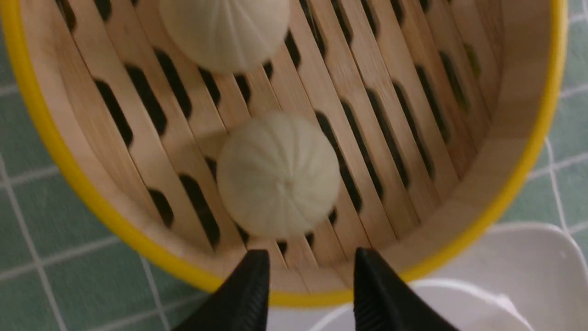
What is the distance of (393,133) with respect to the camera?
210mm

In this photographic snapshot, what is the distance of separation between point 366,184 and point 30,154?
169 mm

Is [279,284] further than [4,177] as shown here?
No

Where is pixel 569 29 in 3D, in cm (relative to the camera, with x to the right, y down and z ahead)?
(17.7, -9.2, 26.9)

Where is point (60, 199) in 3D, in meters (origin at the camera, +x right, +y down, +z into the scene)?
(-0.120, 0.015, 0.212)

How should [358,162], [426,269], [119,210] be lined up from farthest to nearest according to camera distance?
[358,162] > [426,269] > [119,210]

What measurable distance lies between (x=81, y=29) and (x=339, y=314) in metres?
0.183

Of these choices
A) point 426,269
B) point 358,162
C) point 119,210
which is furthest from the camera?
point 358,162

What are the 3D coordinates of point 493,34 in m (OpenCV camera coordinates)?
(0.097, -0.067, 0.206)

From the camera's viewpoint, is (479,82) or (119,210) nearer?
(119,210)

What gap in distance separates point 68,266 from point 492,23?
24.7 cm

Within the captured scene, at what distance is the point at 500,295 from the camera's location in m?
0.247

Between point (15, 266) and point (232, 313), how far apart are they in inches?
7.22

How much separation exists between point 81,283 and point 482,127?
22.0cm

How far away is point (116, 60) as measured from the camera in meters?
0.176

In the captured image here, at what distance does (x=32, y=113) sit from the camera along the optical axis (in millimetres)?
141

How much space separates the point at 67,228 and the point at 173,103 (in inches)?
3.59

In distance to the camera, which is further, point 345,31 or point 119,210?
point 345,31

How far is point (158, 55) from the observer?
0.609 feet

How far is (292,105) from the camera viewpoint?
7.93 inches

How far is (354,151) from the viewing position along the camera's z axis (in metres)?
0.206

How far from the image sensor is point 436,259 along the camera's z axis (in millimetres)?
171

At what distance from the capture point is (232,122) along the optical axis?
0.629ft
